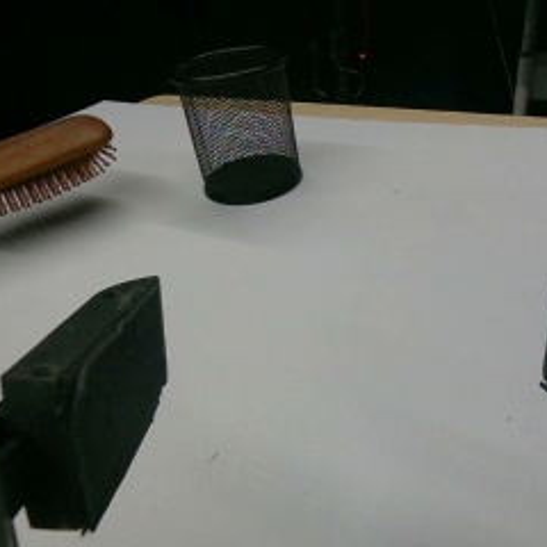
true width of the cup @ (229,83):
7.4 centimeters.
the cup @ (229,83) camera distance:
33.1 centimeters.
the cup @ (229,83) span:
11.9 centimeters.
